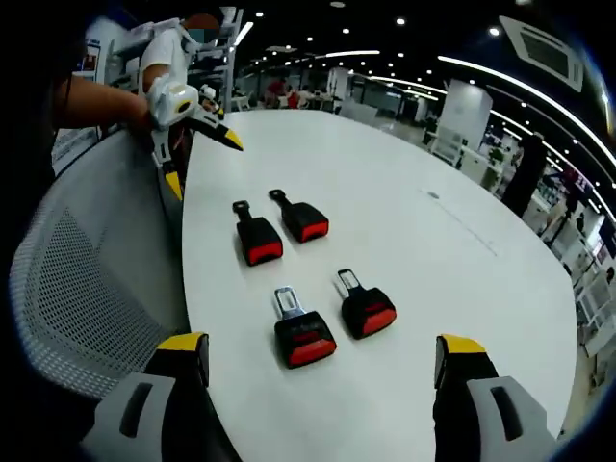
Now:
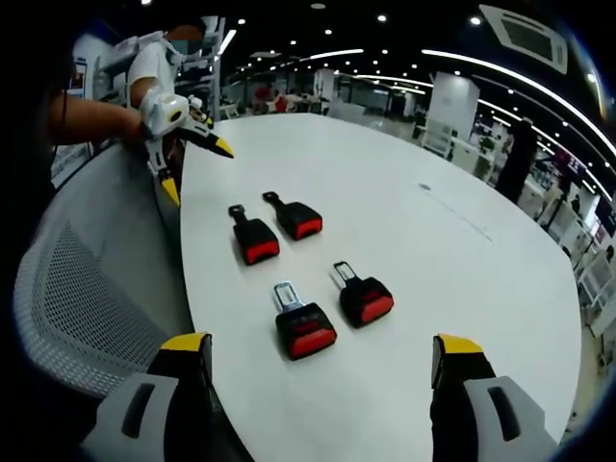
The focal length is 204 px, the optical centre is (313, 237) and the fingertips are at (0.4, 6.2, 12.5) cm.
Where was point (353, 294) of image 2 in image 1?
[356, 304]
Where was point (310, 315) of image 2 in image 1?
[310, 324]
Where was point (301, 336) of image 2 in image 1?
[300, 345]
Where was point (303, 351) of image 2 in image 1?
[301, 361]
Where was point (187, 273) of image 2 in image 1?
[186, 271]
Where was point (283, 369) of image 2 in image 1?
[280, 377]
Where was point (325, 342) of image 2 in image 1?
[325, 352]
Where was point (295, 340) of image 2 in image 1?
[294, 349]
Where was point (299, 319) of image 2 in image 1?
[299, 328]
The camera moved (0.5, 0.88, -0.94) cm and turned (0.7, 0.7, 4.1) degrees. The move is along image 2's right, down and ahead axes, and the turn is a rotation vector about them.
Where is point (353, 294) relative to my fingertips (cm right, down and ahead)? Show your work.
Match in image 1: (356, 304)
Lens distortion: small
Corrected for the turn = (356, 304) rotated by (-0.7, -0.7, -4.1) degrees = (358, 303)
Shift in y = 303 - 294 = 9 px, too small to triangulate
Depth ~ 22.1 cm
Right of the camera ~ 4.5 cm
Down from the camera ~ 6.3 cm
Offset = (right, down, depth) - fingertips = (4.5, 6.3, 22.1) - (0.4, 6.2, 12.5) = (4.1, 0.1, 9.6) cm
Would the fingertips close on that exact spot? no
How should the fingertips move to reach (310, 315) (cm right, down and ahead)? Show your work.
Match in image 1: (310, 324)
Lens distortion: too large to triangulate
Depth ~ 19.6 cm
Right of the camera ~ -0.3 cm
Down from the camera ~ 7.8 cm
Offset = (right, down, depth) - fingertips = (-0.3, 7.8, 19.6) - (0.4, 6.2, 12.5) = (-0.7, 1.6, 7.1) cm
Would the fingertips close on that exact spot? no
